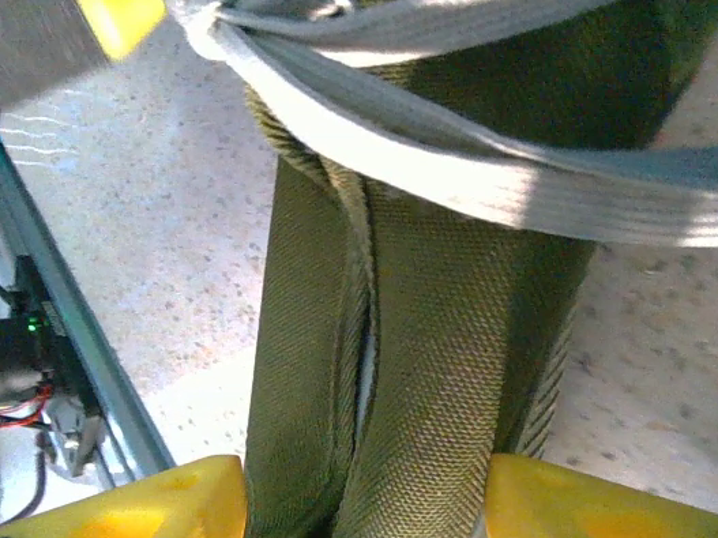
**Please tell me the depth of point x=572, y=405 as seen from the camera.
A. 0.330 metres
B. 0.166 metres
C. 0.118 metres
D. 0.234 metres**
C. 0.118 metres

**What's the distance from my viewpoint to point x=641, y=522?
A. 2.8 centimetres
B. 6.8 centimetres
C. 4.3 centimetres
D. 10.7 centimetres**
B. 6.8 centimetres

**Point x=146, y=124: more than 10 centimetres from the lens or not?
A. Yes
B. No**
A. Yes

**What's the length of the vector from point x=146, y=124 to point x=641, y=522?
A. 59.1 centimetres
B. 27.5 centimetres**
B. 27.5 centimetres

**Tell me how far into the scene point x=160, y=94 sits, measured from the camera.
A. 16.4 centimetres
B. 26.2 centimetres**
B. 26.2 centimetres

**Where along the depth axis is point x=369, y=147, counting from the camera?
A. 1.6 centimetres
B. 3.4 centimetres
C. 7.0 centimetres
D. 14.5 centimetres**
C. 7.0 centimetres

